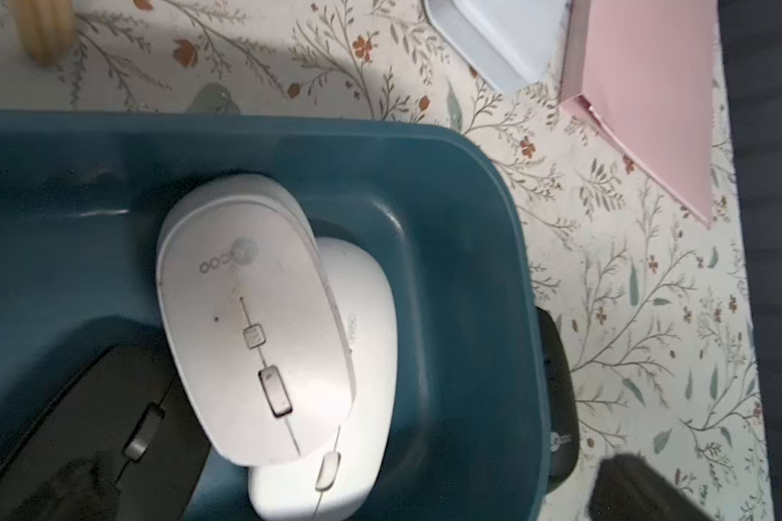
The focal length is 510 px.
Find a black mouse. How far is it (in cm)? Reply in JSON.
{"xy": [122, 422], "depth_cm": 16.4}
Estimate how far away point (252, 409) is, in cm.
16.7
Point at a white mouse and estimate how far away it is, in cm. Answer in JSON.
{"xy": [249, 312], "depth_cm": 16.7}
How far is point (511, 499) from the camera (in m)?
0.21
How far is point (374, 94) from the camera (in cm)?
27.2
